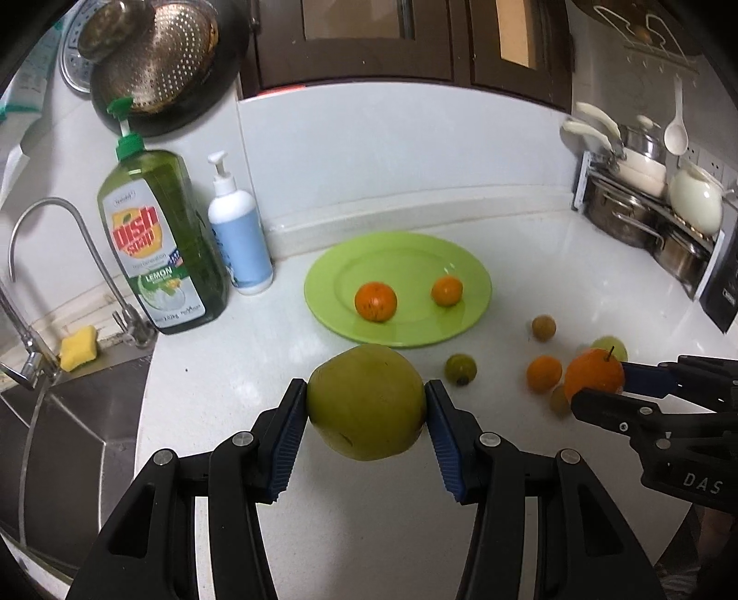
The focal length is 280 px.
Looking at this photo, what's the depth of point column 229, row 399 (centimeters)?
~23.8 centimeters.
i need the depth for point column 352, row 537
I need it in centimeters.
~14.7 centimeters.
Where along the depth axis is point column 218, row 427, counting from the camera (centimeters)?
~21.4 centimeters.
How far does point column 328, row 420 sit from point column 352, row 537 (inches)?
~4.8 inches.
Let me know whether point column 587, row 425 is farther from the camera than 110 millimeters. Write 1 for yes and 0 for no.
1
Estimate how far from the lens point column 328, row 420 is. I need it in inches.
~3.8 inches.
